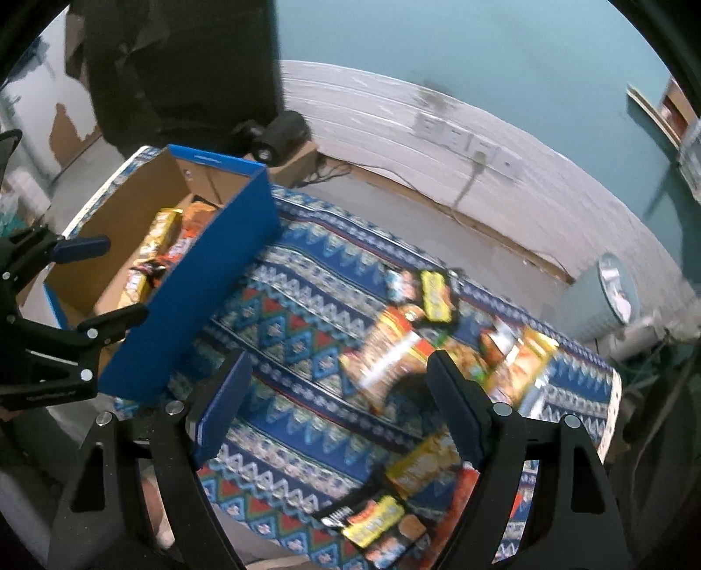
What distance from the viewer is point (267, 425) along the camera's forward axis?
0.25 meters

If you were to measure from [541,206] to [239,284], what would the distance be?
845 mm

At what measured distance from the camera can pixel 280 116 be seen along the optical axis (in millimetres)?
816

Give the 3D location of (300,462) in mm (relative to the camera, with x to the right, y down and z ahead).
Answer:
(-41, 187, 238)

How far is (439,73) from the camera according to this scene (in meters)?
0.51

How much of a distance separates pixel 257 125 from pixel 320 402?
34.13 inches

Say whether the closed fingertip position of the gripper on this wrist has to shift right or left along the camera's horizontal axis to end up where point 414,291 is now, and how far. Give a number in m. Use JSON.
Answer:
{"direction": "right", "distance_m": 0.084}

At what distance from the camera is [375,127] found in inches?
30.03

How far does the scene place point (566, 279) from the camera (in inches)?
29.49

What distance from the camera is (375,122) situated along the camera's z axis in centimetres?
74.4

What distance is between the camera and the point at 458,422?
7.5 cm

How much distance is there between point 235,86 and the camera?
0.61 metres

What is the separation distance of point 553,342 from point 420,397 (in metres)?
0.16

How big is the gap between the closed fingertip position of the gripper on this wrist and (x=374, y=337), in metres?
0.14

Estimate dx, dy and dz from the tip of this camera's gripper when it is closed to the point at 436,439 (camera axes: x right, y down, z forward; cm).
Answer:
(9.3, 11.2, 8.8)

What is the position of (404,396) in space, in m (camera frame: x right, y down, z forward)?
(0.075, 0.128, 0.285)

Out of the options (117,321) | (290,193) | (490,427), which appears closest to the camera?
(490,427)

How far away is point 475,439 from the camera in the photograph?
2.44 inches

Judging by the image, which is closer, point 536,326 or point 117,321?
point 117,321

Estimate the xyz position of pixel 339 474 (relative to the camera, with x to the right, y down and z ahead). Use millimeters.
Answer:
(1, 201, 236)

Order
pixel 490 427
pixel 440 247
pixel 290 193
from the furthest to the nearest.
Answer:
pixel 440 247
pixel 290 193
pixel 490 427

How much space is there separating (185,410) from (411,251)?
320 mm

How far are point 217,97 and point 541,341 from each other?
90.0 centimetres

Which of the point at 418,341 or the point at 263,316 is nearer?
the point at 418,341

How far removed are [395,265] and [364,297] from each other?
0.06 m

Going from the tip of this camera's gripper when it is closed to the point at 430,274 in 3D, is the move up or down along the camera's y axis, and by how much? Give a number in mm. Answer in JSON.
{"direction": "up", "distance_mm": 48}
